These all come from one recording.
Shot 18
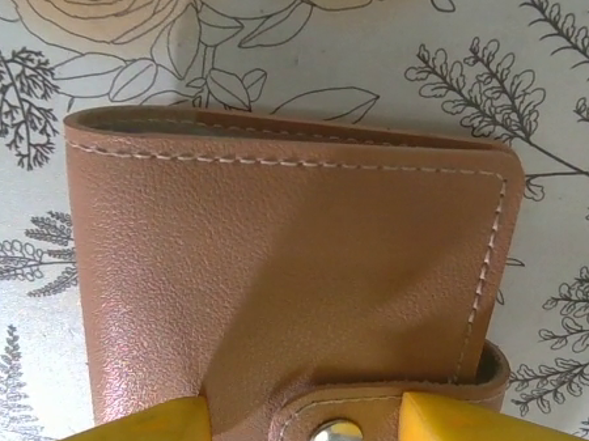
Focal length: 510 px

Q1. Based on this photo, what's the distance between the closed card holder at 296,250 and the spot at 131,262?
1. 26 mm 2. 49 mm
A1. 1

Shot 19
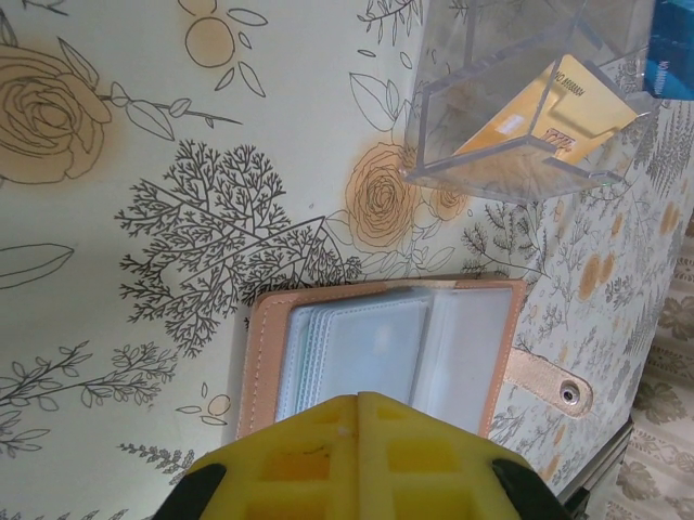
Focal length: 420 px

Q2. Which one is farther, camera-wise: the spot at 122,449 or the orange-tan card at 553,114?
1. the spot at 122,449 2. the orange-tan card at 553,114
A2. 2

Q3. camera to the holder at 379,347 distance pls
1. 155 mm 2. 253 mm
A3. 1

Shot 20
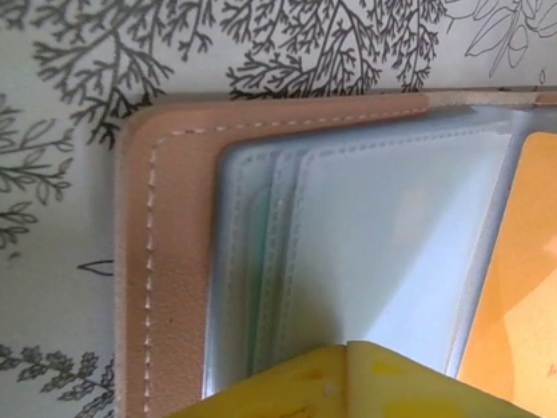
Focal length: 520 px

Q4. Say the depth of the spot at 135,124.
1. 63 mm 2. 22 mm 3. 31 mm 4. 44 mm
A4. 1

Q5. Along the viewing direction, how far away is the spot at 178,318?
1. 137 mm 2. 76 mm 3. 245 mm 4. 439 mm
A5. 2

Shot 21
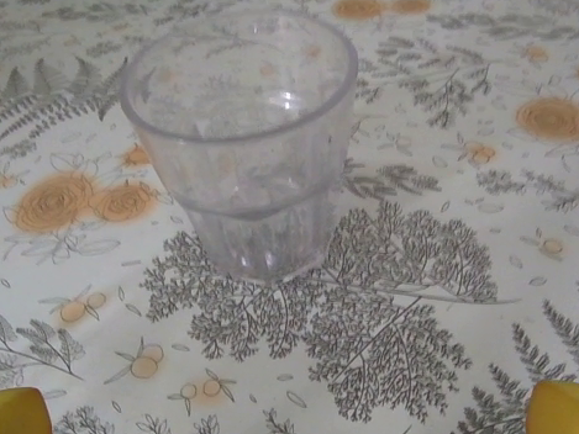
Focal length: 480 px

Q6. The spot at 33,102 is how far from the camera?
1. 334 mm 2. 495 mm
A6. 1

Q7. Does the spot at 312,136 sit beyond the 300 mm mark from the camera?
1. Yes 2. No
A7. 2

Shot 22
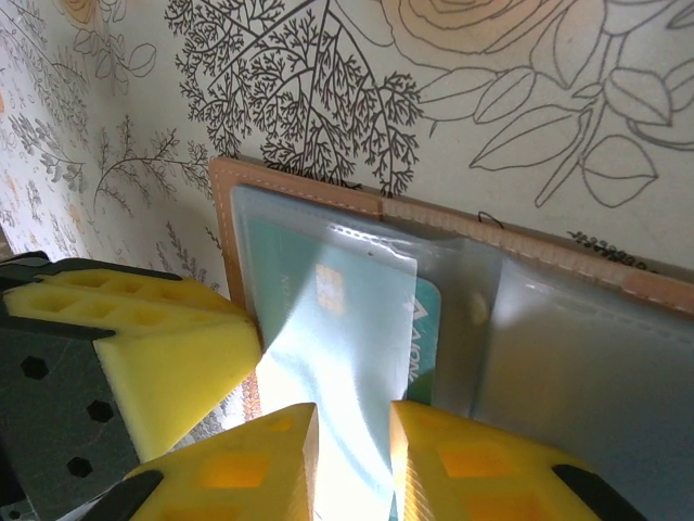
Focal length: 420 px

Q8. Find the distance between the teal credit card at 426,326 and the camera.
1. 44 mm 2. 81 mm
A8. 2

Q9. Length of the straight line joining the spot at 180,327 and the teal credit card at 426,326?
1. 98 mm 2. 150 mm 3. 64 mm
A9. 3

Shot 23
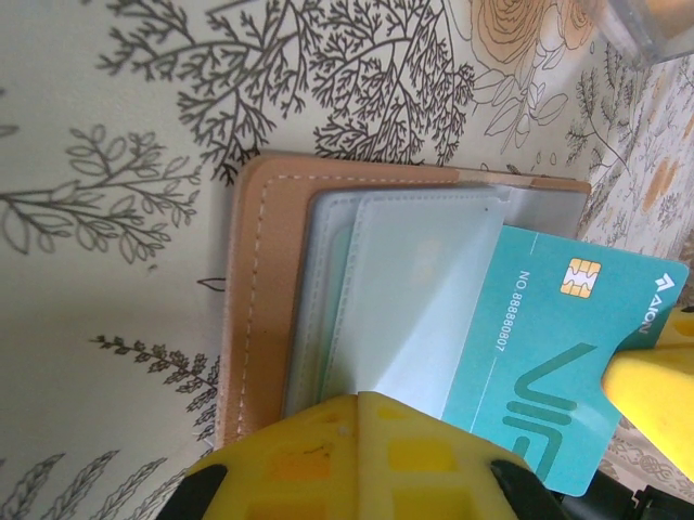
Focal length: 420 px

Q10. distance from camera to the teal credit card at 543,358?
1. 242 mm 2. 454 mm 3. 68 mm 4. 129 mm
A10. 4

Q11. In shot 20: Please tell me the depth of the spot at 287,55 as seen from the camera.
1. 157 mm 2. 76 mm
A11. 2

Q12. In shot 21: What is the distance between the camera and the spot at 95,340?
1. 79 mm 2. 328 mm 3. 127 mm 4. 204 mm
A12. 4

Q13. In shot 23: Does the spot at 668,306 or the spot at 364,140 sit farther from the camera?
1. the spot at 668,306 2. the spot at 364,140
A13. 1

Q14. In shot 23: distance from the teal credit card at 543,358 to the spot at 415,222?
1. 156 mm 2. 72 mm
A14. 2

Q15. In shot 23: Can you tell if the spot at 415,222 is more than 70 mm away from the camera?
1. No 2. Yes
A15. 2

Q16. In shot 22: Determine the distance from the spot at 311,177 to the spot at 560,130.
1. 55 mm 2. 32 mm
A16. 1

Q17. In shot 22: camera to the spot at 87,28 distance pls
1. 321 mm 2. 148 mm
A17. 2

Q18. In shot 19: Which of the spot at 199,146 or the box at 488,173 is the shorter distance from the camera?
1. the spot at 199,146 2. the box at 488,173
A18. 1

